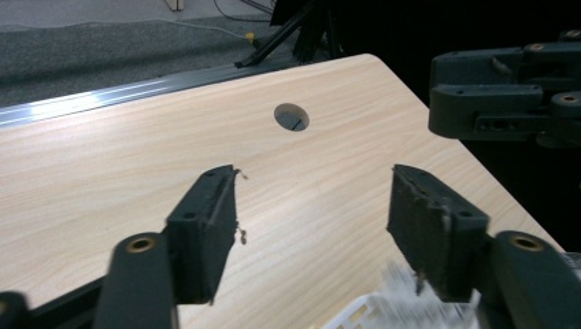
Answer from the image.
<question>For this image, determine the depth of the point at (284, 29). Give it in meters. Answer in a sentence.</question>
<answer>Measured from the camera, the point at (284, 29) is 1.291 meters away.</answer>
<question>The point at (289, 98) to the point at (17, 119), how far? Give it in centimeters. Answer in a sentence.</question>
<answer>The actual distance between the point at (289, 98) and the point at (17, 119) is close to 98.9 centimeters.</answer>
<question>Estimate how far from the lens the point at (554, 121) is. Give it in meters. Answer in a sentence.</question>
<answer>Relative to the camera, the point at (554, 121) sits at a depth of 0.117 meters.</answer>
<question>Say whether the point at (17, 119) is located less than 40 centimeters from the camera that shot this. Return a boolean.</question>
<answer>False</answer>
